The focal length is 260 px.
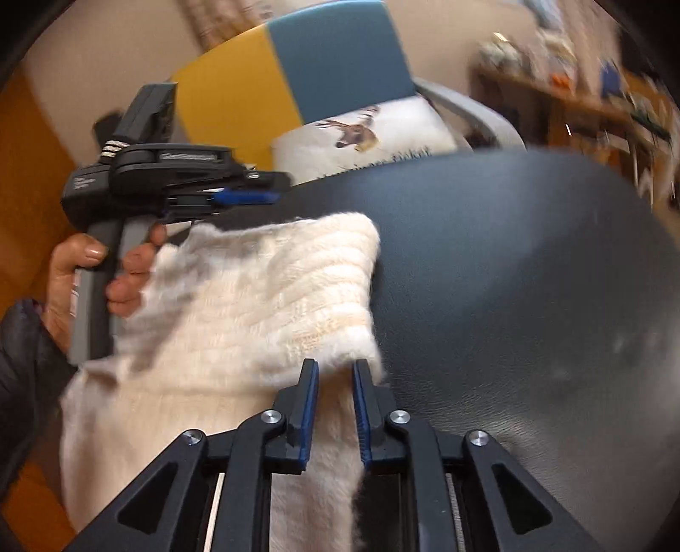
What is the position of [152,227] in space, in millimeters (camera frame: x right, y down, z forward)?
(-139, -52, 160)

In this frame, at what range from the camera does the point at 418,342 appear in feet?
0.517

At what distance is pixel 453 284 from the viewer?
0.571ft

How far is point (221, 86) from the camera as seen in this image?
1.956 ft

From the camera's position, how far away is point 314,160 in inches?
23.15

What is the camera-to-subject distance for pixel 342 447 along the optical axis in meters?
0.118

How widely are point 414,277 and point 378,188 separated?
5.12 inches

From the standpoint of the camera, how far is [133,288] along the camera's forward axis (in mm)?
156

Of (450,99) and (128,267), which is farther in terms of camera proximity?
(450,99)

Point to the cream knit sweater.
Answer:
(262, 298)

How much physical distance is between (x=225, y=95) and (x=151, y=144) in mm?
786

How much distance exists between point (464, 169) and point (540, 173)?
0.342 feet

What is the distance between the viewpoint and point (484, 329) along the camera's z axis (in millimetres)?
151

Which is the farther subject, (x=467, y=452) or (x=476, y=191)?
(x=476, y=191)

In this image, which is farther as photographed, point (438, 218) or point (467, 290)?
point (438, 218)

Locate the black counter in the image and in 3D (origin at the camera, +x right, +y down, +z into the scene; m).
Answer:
(532,275), at (0.150, -0.016, 0.159)

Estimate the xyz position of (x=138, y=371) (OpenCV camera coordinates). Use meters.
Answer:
(-0.186, 0.071, 0.190)

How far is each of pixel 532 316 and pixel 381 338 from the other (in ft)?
0.358

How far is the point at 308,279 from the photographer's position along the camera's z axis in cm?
16.6
